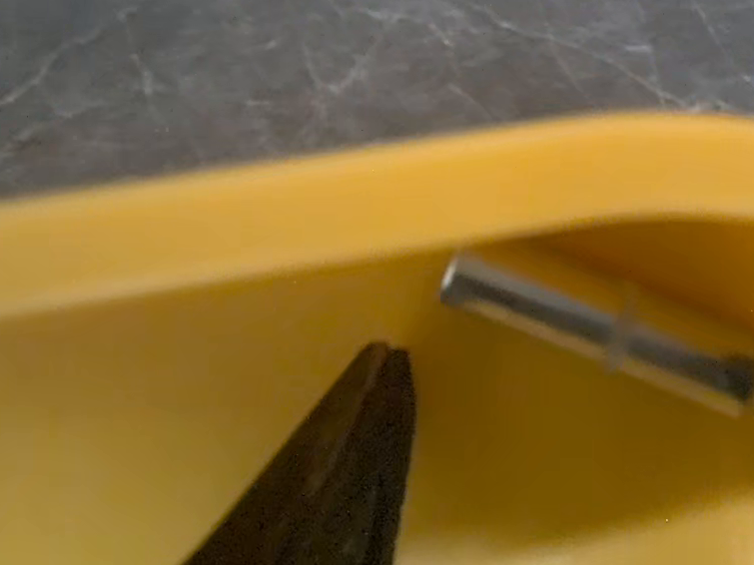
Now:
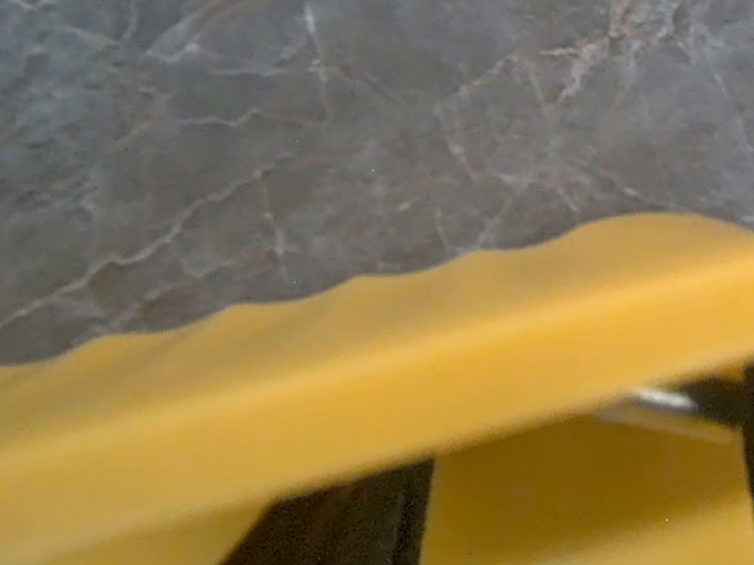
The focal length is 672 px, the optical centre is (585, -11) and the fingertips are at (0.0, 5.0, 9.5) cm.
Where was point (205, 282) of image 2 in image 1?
[75, 121]
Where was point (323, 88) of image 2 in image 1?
out of view
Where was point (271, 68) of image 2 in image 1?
out of view
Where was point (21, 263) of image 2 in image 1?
out of view
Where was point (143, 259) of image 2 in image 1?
[13, 101]
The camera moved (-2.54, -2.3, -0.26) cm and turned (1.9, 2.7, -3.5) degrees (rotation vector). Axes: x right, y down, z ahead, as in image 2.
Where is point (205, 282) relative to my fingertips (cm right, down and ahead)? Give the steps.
Match in image 1: (75, 121)
Lens distortion: small
Without the rotation = (75, 121) rotated by (-1.9, -2.7, 3.5) degrees = (11, 116)
Shift in x = 11 - 205 = -194 px
Pixels from centre = 11 - 585 = -574 px
Depth = (focal length * move right - pixels from centre * move ahead) / shift = (672 * (-2.54) - (-574) * (-0.26)) / (-194) = (-1706.88 - 149.24) / (-194) = -1856.12 / (-194) = 9.6 cm
Right of the camera: about -5.4 cm
Down from the camera: about 3.9 cm
Offset = (right, down, depth) - fingertips = (-5.4, 3.9, 9.6) - (0.0, 5.0, 9.5) = (-5.4, -1.1, 0.1) cm
Would closing now pinch that exact spot? no
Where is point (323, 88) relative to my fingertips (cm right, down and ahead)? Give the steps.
Match in image 1: out of view, so can't triangulate
Estimated depth: about 10.2 cm
Right of the camera = (x - centre x) * depth / focal length = (323 - 585) * 10.2 / 672 = -4.0 cm
Down from the camera = (y - centre y) * depth / focal length = (88 - (-11)) * 10.2 / 672 = 1.5 cm
Offset = (right, down, depth) - fingertips = (-4.0, 1.5, 10.2) - (0.0, 5.0, 9.5) = (-4.0, -3.5, 0.7) cm
Would closing now pinch that exact spot? no
